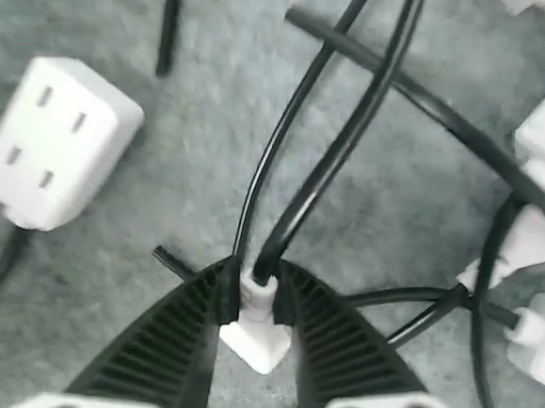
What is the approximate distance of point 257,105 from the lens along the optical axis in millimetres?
144

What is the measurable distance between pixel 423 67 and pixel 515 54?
0.098ft

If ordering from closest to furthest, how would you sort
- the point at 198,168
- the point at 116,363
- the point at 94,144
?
the point at 116,363, the point at 94,144, the point at 198,168

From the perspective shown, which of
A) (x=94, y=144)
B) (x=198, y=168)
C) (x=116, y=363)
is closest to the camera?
(x=116, y=363)

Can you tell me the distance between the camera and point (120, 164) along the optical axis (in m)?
0.15

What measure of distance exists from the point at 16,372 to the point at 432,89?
186mm

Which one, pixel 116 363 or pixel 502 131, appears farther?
pixel 502 131

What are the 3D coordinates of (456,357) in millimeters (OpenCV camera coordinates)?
(68, 57, 156)

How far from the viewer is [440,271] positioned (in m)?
0.15

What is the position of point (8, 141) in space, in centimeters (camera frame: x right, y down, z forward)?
(-8.1, -1.9, 13.2)

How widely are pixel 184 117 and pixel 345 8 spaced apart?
6.4 centimetres

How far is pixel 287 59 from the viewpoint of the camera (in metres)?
0.14

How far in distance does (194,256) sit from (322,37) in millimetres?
86

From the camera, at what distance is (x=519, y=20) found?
0.14m

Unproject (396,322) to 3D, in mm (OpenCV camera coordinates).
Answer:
(46, 44, 155)

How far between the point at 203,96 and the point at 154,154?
2.7cm

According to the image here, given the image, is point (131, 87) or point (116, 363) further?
point (131, 87)

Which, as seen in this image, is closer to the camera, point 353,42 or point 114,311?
point 353,42

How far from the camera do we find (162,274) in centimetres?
15.6

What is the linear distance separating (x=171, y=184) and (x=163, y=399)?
8.4cm

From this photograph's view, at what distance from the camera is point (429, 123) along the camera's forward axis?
14.2 cm

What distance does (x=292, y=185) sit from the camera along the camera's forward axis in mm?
148

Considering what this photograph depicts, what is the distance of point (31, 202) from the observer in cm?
13.5
